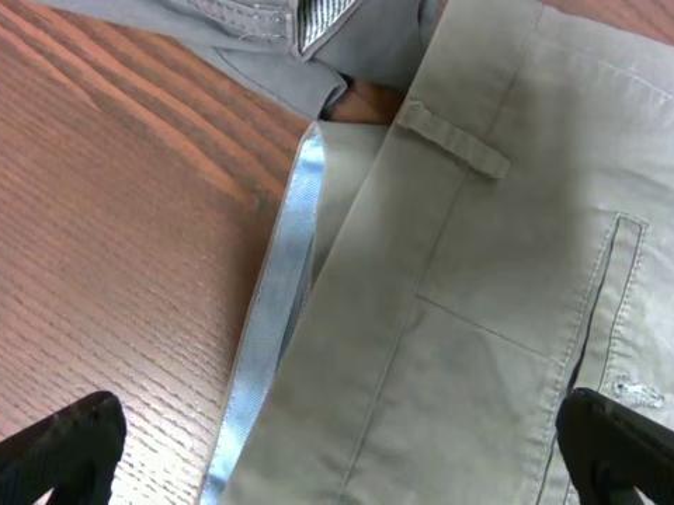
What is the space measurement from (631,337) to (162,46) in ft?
0.780

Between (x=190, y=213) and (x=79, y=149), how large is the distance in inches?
2.04

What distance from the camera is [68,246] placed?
18.0cm

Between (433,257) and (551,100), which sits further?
(551,100)

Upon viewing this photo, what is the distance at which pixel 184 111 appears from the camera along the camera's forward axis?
0.635ft

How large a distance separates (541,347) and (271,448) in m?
0.113

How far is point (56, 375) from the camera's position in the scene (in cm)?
17.3

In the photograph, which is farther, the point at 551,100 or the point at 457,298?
the point at 551,100

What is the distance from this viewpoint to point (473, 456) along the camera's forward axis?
0.570 ft

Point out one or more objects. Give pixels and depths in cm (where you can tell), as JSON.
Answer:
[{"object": "khaki cloth", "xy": [524, 281], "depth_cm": 18.8}, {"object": "khaki waistband", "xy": [242, 21]}]

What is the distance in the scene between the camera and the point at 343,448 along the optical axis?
168mm

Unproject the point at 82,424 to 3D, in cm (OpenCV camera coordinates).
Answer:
(-4.6, 3.1, 8.2)

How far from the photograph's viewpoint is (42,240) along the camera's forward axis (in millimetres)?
179

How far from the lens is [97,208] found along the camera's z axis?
0.602ft

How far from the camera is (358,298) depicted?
178 mm

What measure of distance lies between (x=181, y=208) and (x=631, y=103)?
210mm

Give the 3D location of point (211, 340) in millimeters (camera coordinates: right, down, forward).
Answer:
(-50, 35, 182)
